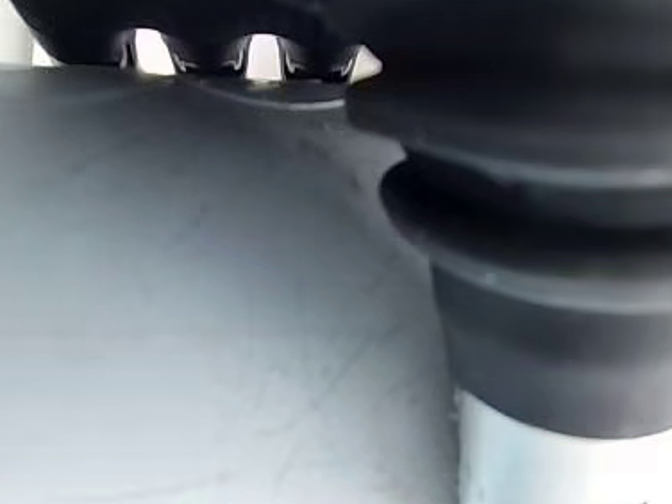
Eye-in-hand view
Query: Tell me the distance from the viewpoint to the surface at 270,469. Report lengths in inches.
Result: approx. 3.0 inches
Query: Estimate the distance from the camera to the surface at 649,420. Report lengths in inches.
Result: approx. 2.5 inches
Query: I want the one farther from the camera, the surface at 392,61 or the surface at 213,151.
Result: the surface at 213,151
Query: Depth of the surface at 646,435 from the viewer, in inches?
Result: approx. 2.6 inches
Query: How far does the surface at 478,43 lie from the point of view of this shot, in inches?
Result: approx. 2.1 inches
